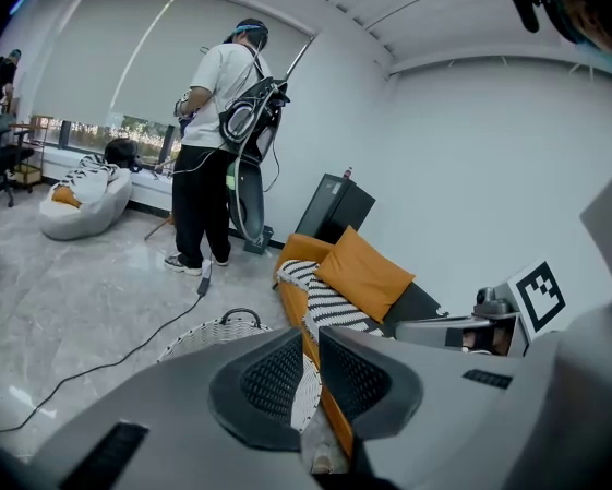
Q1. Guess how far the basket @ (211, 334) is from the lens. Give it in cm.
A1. 43.4 cm

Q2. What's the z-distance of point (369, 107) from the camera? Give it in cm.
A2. 148.0 cm

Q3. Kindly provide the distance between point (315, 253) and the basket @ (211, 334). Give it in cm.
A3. 83.7 cm

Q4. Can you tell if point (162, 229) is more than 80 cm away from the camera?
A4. Yes

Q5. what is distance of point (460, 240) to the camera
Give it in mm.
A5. 737 mm

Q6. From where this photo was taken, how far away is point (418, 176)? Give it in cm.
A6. 105.9 cm

